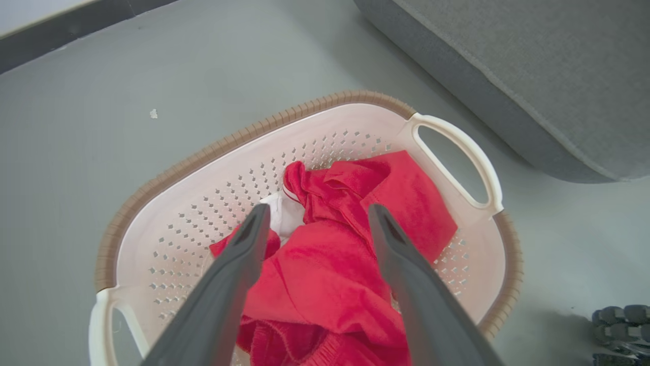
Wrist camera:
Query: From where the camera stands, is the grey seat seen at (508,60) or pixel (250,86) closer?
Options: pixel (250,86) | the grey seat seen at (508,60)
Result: the grey seat seen at (508,60)
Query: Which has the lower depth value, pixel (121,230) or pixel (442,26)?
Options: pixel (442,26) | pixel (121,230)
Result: pixel (121,230)
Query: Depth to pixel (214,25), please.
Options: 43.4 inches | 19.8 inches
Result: 19.8 inches
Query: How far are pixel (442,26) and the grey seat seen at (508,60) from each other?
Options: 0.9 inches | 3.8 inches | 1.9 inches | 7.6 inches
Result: 3.8 inches
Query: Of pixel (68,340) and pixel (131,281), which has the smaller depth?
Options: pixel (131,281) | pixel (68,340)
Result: pixel (131,281)
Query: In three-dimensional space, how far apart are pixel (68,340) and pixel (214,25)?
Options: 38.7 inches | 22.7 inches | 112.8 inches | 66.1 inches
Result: 22.7 inches
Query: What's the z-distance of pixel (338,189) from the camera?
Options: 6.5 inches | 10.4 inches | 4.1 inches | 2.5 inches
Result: 10.4 inches
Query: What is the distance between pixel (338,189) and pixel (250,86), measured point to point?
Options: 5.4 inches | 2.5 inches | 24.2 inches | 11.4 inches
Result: 11.4 inches
